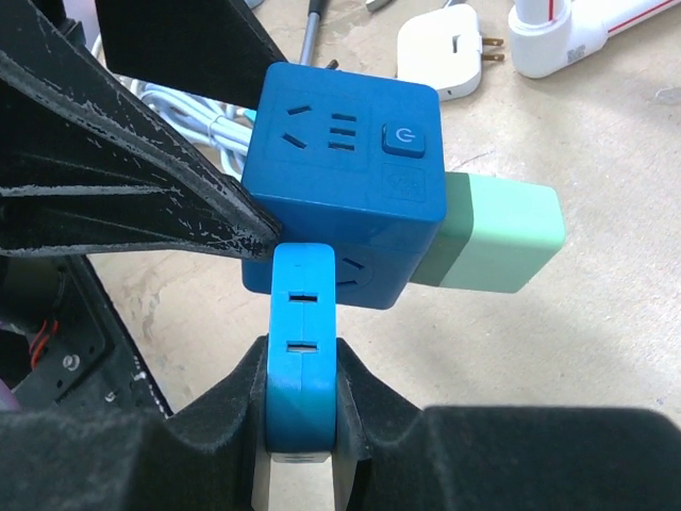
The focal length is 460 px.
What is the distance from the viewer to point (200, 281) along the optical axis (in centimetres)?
36.3

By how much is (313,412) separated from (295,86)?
0.101 m

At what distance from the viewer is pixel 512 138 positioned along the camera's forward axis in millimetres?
308

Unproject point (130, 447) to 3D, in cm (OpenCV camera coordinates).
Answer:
(-1.5, 1.3, 3.1)

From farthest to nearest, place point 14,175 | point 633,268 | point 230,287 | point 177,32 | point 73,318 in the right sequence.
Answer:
point 73,318
point 230,287
point 633,268
point 177,32
point 14,175

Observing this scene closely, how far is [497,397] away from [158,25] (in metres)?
0.239

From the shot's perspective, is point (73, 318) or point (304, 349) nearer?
point (304, 349)

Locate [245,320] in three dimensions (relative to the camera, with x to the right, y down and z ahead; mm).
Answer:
(-70, 48, 334)

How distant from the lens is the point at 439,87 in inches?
12.67

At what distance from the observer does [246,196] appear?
123mm

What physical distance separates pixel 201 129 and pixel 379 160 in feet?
0.887

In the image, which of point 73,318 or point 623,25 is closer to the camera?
point 623,25

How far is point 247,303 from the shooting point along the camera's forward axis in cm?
33.9

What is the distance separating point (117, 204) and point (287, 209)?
0.151ft

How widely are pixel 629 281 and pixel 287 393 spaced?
0.739ft

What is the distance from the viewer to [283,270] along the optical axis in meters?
0.117

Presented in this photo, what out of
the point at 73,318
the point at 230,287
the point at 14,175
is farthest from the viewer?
the point at 73,318

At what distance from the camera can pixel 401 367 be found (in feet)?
0.926

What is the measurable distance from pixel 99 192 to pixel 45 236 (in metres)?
0.025

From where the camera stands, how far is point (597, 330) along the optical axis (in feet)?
0.828

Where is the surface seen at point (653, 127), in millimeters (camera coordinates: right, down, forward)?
(180, -74, 279)

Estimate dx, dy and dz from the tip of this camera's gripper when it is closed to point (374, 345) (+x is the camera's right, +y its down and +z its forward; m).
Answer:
(0.033, 0.028, 0.146)

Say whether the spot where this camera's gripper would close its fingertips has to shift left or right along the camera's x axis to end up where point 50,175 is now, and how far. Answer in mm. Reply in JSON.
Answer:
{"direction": "left", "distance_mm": 58}

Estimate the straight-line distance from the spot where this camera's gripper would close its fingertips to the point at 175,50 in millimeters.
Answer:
110

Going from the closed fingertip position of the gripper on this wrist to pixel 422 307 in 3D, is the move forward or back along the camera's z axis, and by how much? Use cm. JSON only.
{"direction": "forward", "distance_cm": 14.3}

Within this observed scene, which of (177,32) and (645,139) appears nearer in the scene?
(177,32)

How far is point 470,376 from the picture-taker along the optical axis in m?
0.266
